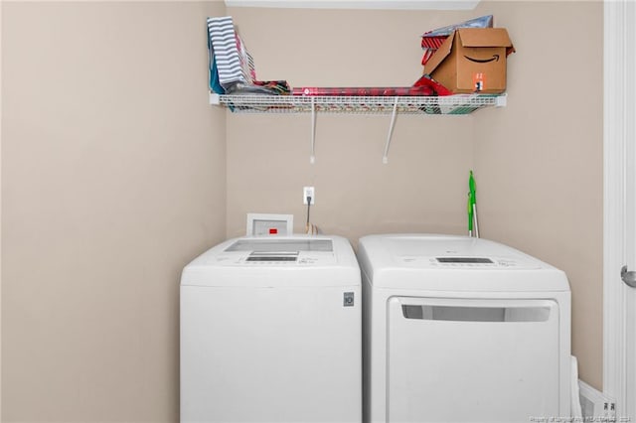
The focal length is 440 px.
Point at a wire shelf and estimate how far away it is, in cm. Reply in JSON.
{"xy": [357, 103], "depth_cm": 213.6}
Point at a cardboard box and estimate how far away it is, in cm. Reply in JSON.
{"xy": [472, 61], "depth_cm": 193.5}
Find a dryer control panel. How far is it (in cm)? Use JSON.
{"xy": [467, 262], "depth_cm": 159.2}
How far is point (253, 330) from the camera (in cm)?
151.6
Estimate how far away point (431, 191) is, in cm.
240.8
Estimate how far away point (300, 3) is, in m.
2.33
